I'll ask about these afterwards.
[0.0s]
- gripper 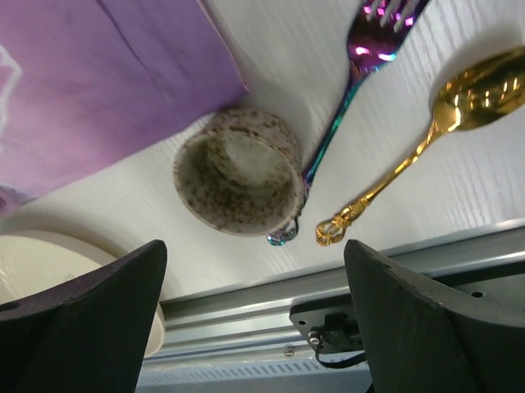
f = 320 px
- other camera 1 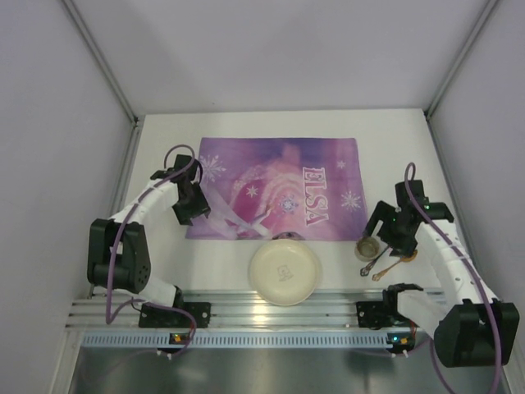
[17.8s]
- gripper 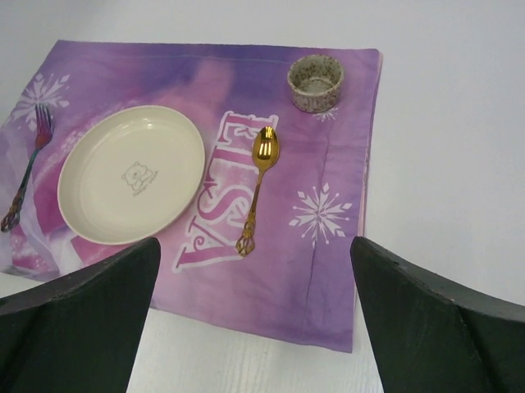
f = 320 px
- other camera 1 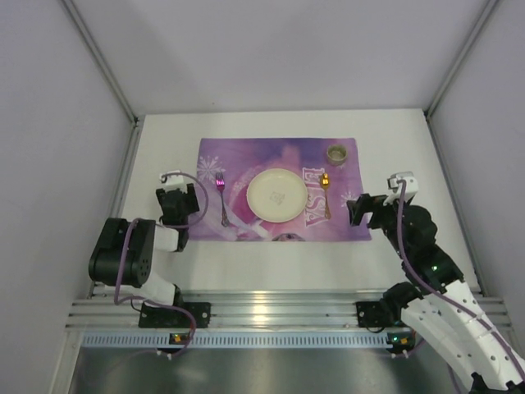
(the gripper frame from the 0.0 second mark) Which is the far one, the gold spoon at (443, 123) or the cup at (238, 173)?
The cup is further away.
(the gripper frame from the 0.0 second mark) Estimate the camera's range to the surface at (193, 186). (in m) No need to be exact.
The depth is 0.19 meters.
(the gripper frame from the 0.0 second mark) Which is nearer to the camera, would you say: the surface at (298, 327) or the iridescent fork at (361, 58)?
the iridescent fork at (361, 58)
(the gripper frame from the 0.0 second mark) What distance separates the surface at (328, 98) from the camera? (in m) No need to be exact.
It's about 0.18 meters away.
